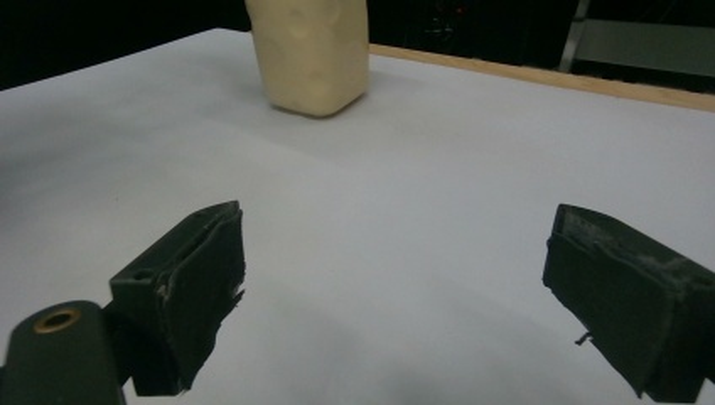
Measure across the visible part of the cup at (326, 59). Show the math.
Physical size: about 9.9 cm
Endpoints: (257, 59), (368, 59)
Size in the image = 368 - 257 = 111 px
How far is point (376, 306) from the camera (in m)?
0.18
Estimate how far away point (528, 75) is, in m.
0.44
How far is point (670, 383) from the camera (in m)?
0.07
